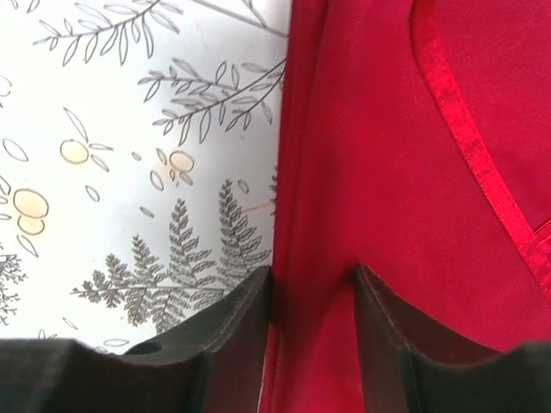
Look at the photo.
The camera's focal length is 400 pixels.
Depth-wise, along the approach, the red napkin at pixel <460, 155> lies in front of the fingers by 3.0 cm.
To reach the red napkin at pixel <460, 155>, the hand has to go right.
